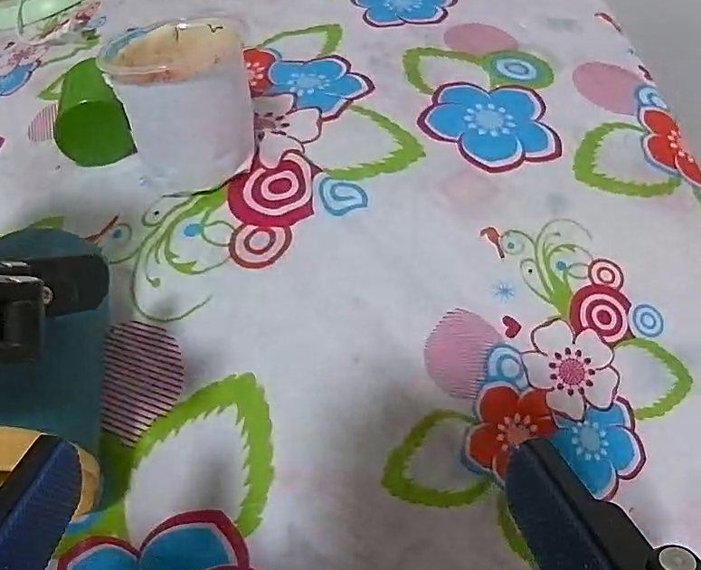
Question: is the camera less than 50 cm away from the point at (293, 455)
Answer yes or no.
Answer: Yes.

Question: Any idea how far the point at (63, 341) is from the point at (317, 84)?
Answer: 22.9 cm.

Question: The point at (404, 485) is how far from the camera?
Answer: 18.0 cm.

Question: From the camera's point of view, is the point at (317, 84) or the point at (680, 564) farther away?
Answer: The point at (317, 84).

Question: Find the distance between the point at (63, 341) and the camera.
Answer: 17.9 cm.

Question: Of the two, the point at (669, 71) and the point at (253, 329), which one is farther back?
Answer: The point at (669, 71).

Question: Can you measure the point at (404, 485) to the point at (680, 564)?
Answer: 11.9 cm.

